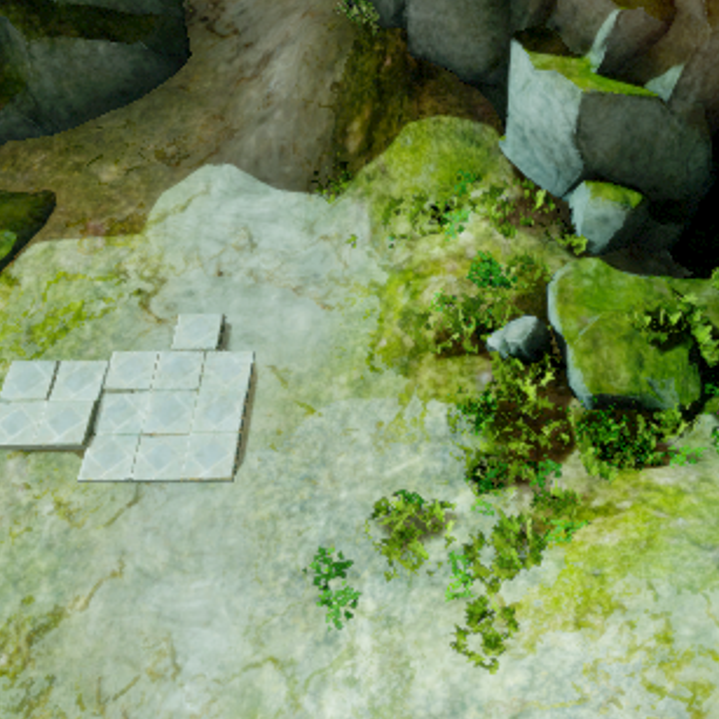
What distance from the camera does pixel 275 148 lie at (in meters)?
15.7

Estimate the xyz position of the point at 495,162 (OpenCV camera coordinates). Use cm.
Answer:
(256, -363, 1366)

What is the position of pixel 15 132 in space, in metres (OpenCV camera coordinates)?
(-6.95, -4.70, 16.92)

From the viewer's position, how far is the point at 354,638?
1037cm

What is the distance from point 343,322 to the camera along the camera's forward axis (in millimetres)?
13634

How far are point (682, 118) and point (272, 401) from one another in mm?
8305

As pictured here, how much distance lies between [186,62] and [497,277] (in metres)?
9.66

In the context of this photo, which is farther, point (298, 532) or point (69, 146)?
point (69, 146)

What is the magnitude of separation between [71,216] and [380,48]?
6851mm

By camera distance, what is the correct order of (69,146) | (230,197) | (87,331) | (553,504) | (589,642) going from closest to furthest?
(589,642) < (553,504) < (87,331) < (230,197) < (69,146)

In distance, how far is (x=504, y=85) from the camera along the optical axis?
524 inches

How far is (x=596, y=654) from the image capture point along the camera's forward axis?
7641 mm

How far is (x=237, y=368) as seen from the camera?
1327cm

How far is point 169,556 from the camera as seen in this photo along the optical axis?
11747 mm

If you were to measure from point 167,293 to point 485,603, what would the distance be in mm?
8375

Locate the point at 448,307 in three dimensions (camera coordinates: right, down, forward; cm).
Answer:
(155, -86, 1245)

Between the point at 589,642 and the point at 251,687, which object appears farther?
the point at 251,687

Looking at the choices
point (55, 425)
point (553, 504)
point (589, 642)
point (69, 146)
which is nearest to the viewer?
point (589, 642)

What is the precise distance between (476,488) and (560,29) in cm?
753

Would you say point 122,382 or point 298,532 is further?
point 122,382

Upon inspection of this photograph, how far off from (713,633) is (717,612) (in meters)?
0.22

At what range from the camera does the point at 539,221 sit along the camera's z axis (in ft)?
43.4

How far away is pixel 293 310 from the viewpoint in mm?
14032
